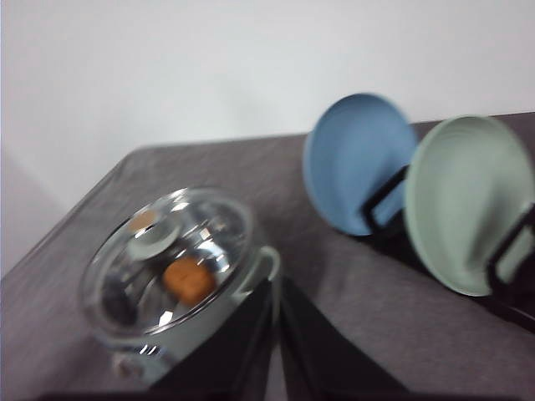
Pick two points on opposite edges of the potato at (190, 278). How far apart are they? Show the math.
Physical span ≈ 5.6 cm
Opposite edges: (173, 294), (205, 265)
Apparent span = √((205 − 173)² + (294 − 265)²) = 43 px
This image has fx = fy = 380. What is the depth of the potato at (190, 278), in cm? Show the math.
Distance = focal length × physical span / apparent span = 380 × 5.6 / 43 = 49.5 cm
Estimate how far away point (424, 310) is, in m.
0.46
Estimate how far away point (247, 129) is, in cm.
92.7
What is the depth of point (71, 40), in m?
0.94
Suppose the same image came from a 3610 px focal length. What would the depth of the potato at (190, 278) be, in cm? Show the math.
Distance = focal length × physical span / apparent span = 3610 × 5.6 / 43 = 470.1 cm
